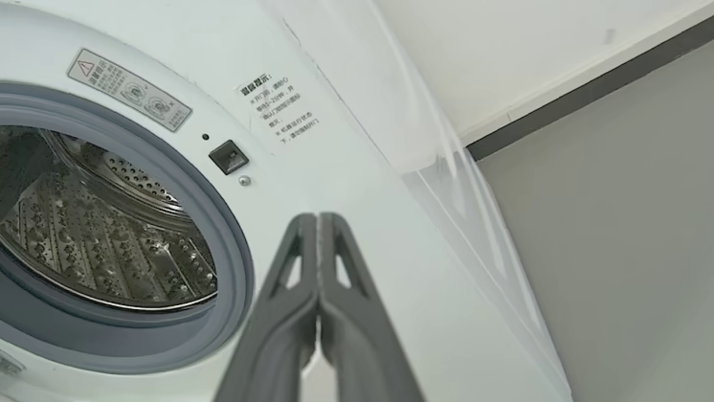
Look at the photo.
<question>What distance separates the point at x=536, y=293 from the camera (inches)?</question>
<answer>27.9 in.</answer>
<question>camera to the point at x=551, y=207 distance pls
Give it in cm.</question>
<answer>It's about 81.1 cm away.</answer>
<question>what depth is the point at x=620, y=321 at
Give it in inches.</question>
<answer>It's about 24.0 in away.</answer>
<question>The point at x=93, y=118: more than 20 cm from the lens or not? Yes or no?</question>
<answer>yes</answer>
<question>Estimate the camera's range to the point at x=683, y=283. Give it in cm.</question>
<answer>Depth: 59.9 cm.</answer>
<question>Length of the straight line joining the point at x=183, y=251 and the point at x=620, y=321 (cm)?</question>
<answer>Looks like 63.4 cm.</answer>
